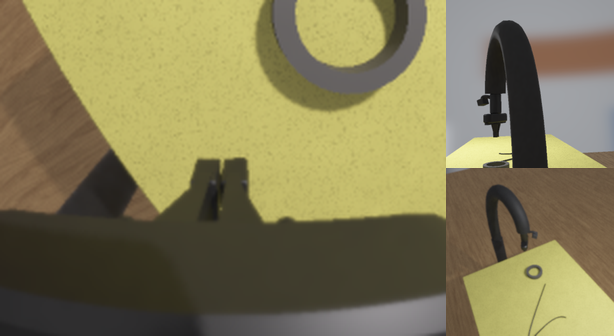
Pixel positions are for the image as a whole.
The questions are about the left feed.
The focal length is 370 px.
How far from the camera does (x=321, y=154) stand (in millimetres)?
271

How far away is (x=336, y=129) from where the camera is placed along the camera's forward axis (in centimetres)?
26.2

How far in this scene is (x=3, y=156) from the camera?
1239mm

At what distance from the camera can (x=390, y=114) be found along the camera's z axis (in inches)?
10.00

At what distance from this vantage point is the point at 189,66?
0.249m
